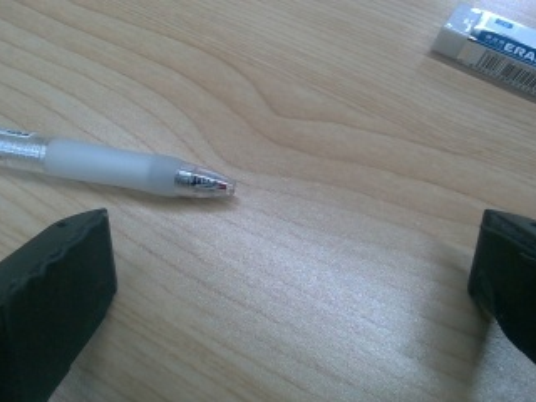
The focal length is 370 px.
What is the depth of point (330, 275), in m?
0.098
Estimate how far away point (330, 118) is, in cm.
12.1
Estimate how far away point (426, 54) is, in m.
0.135
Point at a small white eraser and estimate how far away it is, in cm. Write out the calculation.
Location: (508, 52)
Edge pixels: (495, 81), (518, 22)
Size in pixels = sqrt((518 - 495)^2 + (81 - 22)^2) = 63 px
Real size: about 2.0 cm
Depth = focal length * real size / size in pixels = 370 * 2.0 / 63 = 11.7 cm
